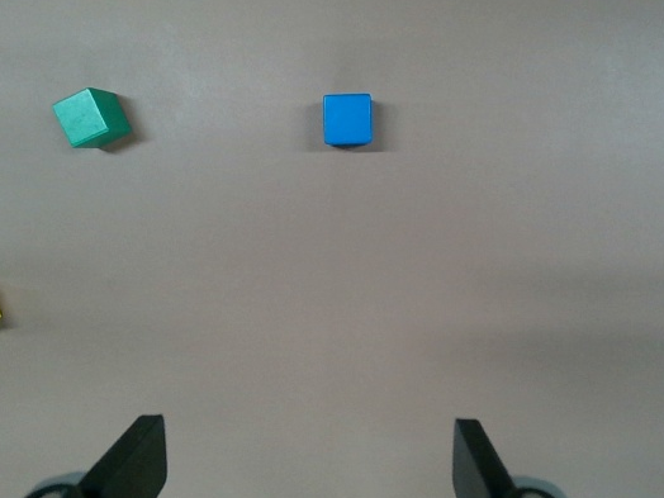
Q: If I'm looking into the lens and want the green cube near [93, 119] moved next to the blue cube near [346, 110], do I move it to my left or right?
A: Left
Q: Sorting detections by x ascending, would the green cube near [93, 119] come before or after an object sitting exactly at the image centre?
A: Before
